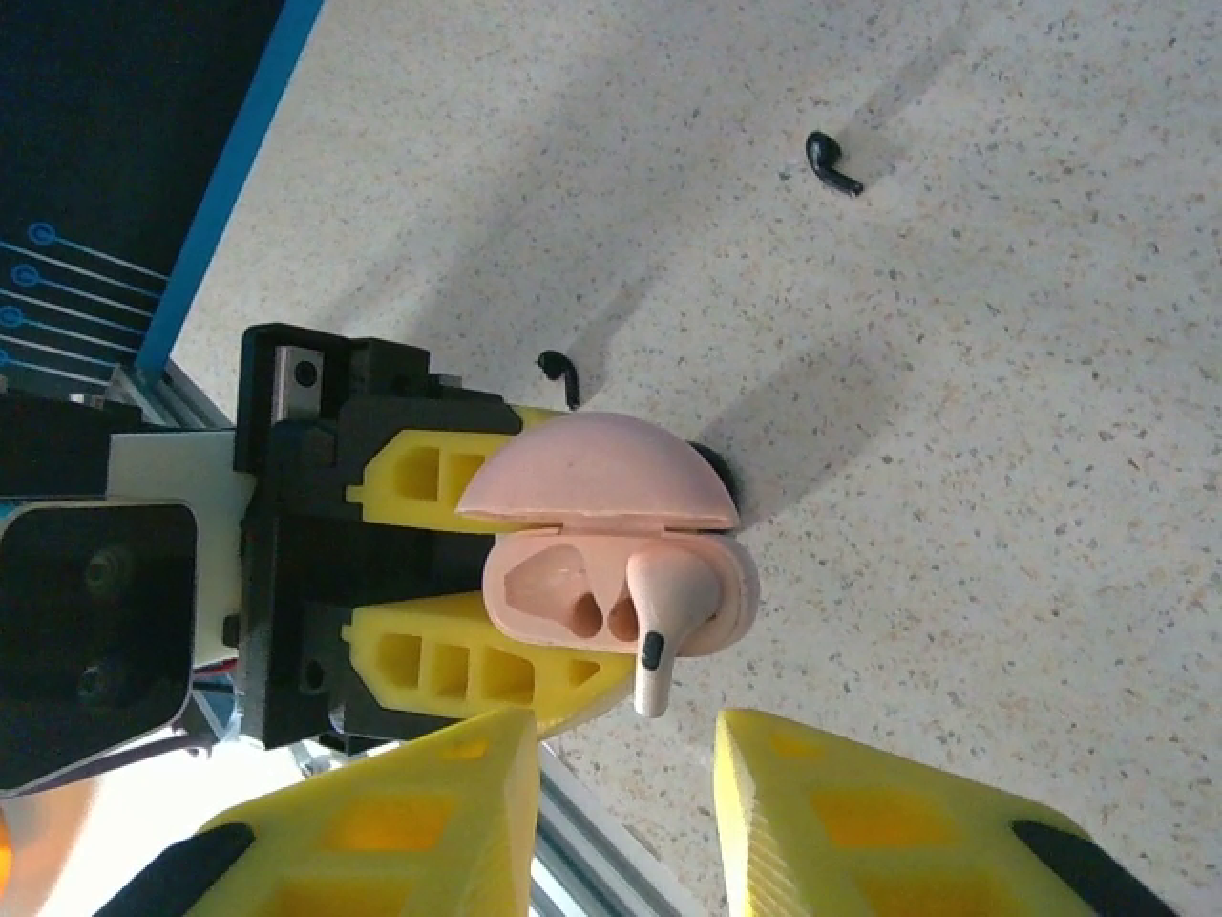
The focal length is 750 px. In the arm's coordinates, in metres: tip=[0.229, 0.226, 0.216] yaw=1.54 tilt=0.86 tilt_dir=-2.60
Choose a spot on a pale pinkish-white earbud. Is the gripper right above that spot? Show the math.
Pale pinkish-white earbud: pixel (673, 583)
Going straight down, the gripper lands at: (936, 676)
Error right in the image ≈ -0.005 m
Error up in the image ≈ 0.021 m
Image right, in the arm's axes = (cos(yaw), sin(yaw)) = (cos(1.54), sin(1.54)) = (0.031, 1.000)
Image up, in the arm's axes = (-sin(yaw), cos(yaw)) = (-1.000, 0.031)
Move = error right × image right + error up × image up = -0.005 × (0.031, 1.000) + 0.021 × (-1.000, 0.031) = (-0.021, -0.004) m
Target = tip + move = (0.229, 0.226) + (-0.021, -0.004) = (0.208, 0.222) m
Distance to move = √((-0.021)² + (-0.004)²) = 0.021 m
Lined up (within 0.02 m)? 0.021 ≥ 0.02, so no
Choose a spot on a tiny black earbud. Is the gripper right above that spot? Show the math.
Tiny black earbud: pixel (825, 151)
Going straight down, the gripper lands at: (936, 676)
Error right in the image ≈ -0.019 m
Error up in the image ≈ 0.210 m
Image right, in the arm's axes = (cos(yaw), sin(yaw)) = (cos(1.54), sin(1.54)) = (0.031, 1.000)
Image up, in the arm's axes = (-sin(yaw), cos(yaw)) = (-1.000, 0.031)
Move = error right × image right + error up × image up = -0.019 × (0.031, 1.000) + 0.210 × (-1.000, 0.031) = (-0.211, -0.012) m
Target = tip + move = (0.229, 0.226) + (-0.211, -0.012) = (0.018, 0.214) m
Distance to move = √((-0.211)² + (-0.012)²) = 0.211 m
Lined up (within 0.02 m)? 0.211 ≥ 0.02, so no
